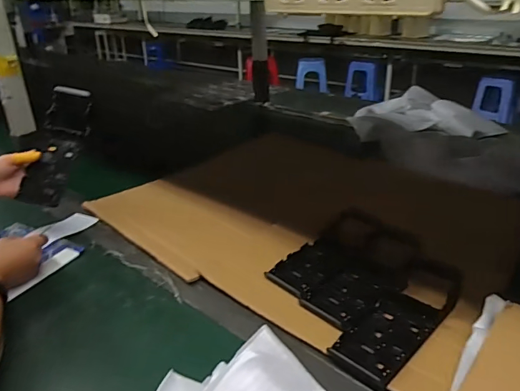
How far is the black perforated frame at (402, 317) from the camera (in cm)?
55.8
